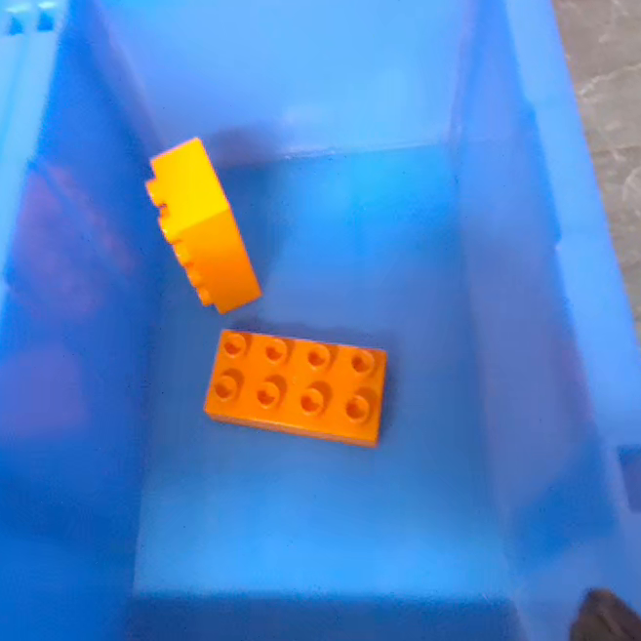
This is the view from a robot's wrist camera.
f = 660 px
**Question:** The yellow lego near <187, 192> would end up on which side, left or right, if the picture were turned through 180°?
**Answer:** right

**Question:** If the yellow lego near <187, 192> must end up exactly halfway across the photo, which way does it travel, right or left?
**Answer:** right

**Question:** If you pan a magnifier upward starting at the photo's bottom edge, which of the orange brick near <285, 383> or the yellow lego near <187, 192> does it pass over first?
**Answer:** the orange brick

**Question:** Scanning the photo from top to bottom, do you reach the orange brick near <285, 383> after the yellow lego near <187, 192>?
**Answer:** yes

